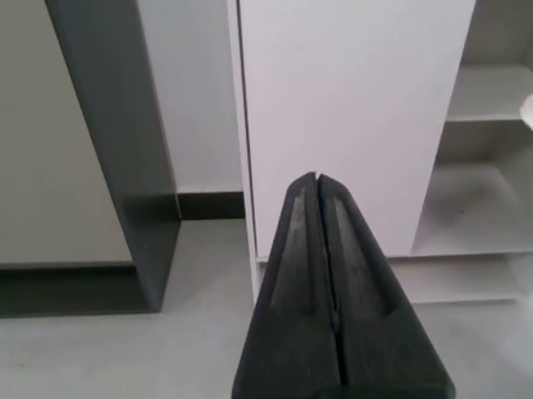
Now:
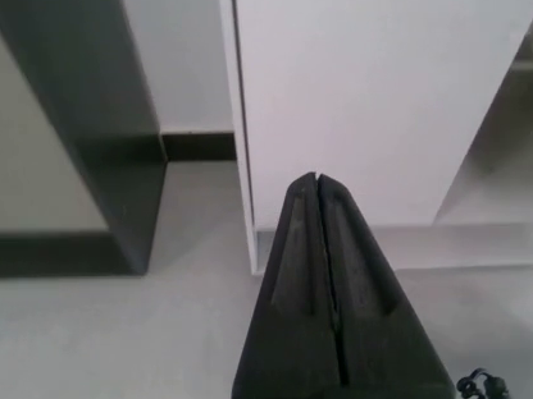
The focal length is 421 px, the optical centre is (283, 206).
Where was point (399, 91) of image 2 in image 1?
[367, 134]
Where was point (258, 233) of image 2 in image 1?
[260, 263]
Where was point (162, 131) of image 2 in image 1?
[178, 191]
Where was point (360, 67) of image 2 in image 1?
[336, 115]
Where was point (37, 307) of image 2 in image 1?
[60, 341]
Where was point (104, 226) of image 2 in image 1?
[129, 258]
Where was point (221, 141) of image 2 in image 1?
[229, 200]
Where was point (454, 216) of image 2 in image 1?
[427, 250]
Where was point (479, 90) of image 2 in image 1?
[430, 132]
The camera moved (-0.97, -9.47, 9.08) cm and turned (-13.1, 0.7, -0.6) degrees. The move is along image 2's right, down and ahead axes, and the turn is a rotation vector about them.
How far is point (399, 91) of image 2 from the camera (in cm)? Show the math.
In image 1: (367, 134)
Lens distortion: small
Corrected for the turn = (367, 134) rotated by (13.1, -0.7, 0.6) degrees = (369, 30)
Shift in y = 30 - 91 = -61 px
Pixels from centre = 30 - 206 = -176 px
Depth = (focal length × move down - pixels from centre × move ahead) / shift = (421 × (-9.47) - (-176) × 9.08) / (-61) = (-3986.87 - (-1598.08)) / (-61) = -2388.79 / (-61) = 39.2 cm
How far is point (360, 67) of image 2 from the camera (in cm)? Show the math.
In image 1: (336, 115)
Lens distortion: small
Corrected for the turn = (336, 115) rotated by (13.1, -0.7, 0.6) degrees = (336, 8)
Shift in y = 8 - 67 = -59 px
Pixels from centre = 8 - 206 = -198 px
Depth = (focal length × move down - pixels from centre × move ahead) / shift = (421 × (-9.47) - (-198) × 9.08) / (-59) = (-3986.87 - (-1797.84)) / (-59) = -2189.03 / (-59) = 37.1 cm
